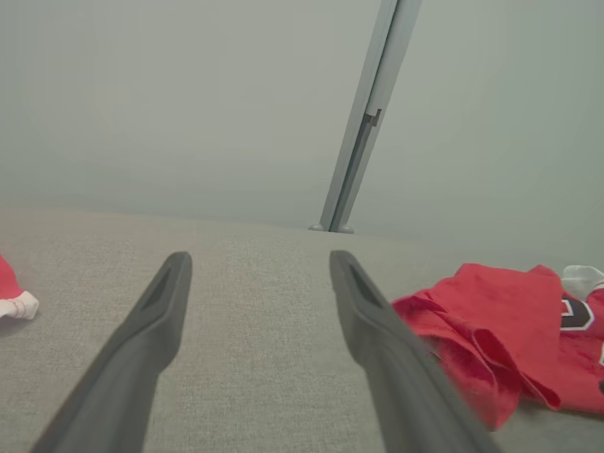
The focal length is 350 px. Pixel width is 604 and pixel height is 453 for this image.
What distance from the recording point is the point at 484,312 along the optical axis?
0.991 feet

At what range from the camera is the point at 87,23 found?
50.6cm

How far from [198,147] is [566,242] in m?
1.000

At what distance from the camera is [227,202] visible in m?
0.704

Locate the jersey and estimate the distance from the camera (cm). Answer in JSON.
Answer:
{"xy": [507, 314], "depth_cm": 29.5}

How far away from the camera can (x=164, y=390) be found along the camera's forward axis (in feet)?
0.650

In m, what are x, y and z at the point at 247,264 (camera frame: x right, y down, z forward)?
(-0.055, 0.038, 0.343)

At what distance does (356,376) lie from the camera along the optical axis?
0.803ft

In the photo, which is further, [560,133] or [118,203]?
[560,133]

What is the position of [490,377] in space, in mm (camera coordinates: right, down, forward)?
(124, 100, 237)

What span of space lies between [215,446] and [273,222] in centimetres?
59.1

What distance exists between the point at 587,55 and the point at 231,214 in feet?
2.626

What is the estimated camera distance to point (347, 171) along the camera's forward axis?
75.9cm

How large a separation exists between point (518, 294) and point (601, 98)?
764 millimetres

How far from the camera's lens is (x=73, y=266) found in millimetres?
278

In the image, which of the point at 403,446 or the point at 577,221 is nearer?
the point at 403,446

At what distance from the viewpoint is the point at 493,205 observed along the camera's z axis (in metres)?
0.884
